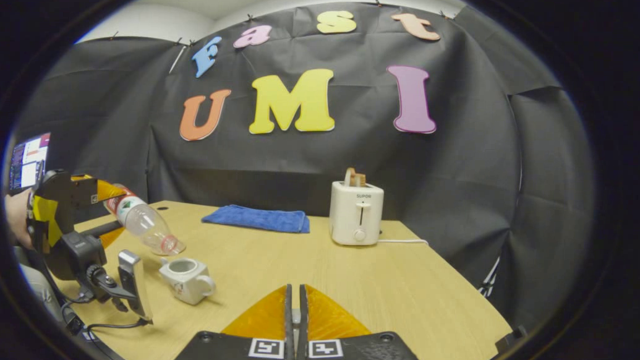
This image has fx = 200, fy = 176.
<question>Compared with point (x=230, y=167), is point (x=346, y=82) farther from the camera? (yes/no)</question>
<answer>No</answer>
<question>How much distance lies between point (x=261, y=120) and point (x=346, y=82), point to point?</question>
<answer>About 15.3 in</answer>
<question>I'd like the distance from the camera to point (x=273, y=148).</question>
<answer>About 30.1 in</answer>
